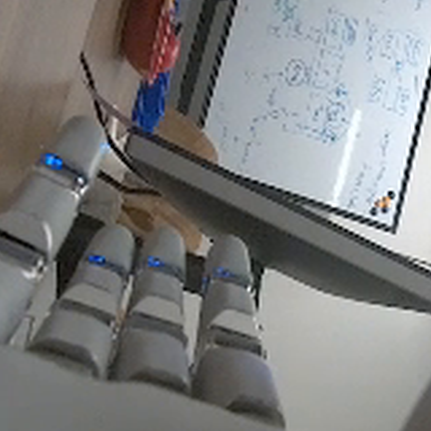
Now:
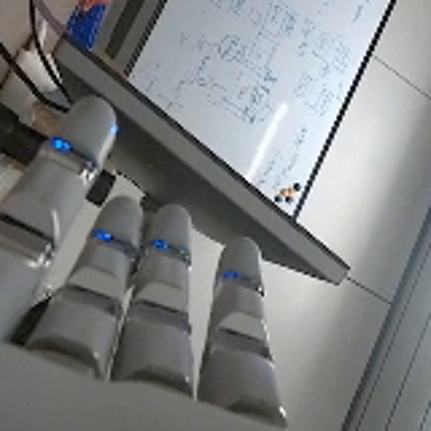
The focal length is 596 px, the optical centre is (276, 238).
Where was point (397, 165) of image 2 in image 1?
out of view
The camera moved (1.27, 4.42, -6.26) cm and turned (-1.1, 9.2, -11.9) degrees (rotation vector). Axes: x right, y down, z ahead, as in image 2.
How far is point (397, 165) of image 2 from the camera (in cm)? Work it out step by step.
Match in image 1: out of view, so can't triangulate
Depth by eye ≈ 264.9 cm
